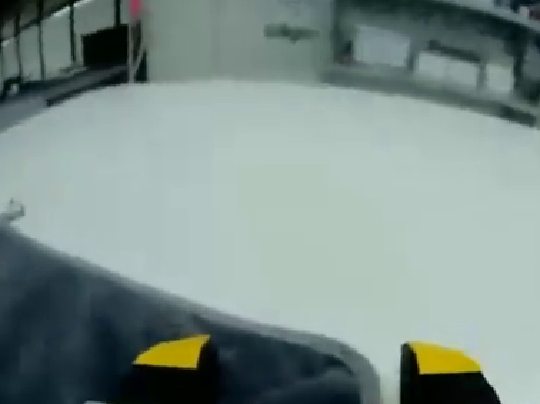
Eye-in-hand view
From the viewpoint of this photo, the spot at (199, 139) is 39.6 centimeters away.
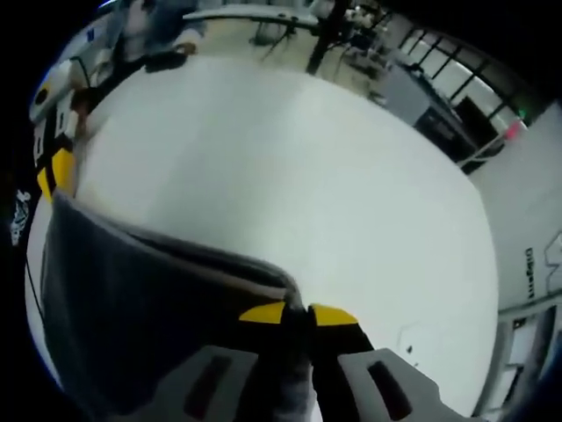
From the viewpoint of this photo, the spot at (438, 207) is 27.5 centimeters away.
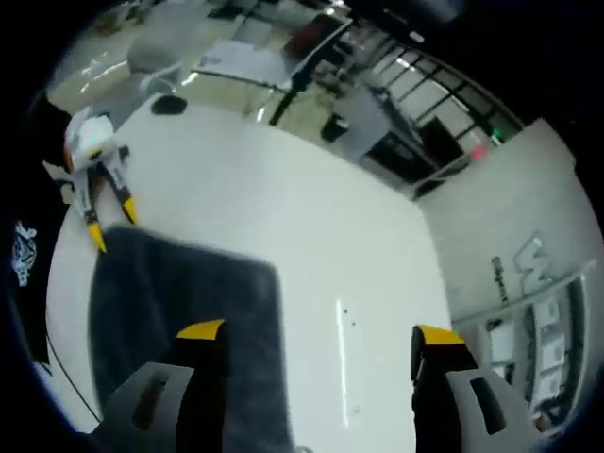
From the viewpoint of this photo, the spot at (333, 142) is 226.4 centimeters away.
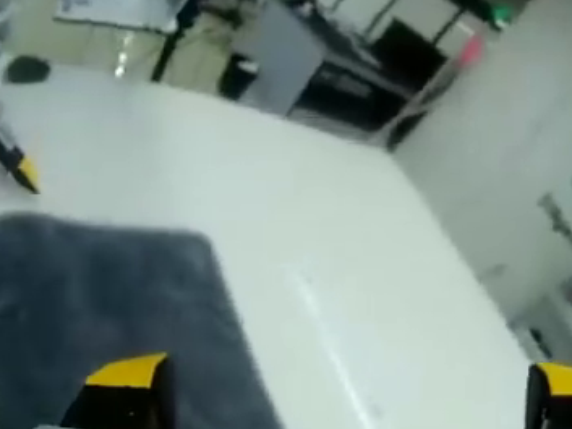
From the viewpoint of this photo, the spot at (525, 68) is 195.1 centimeters away.
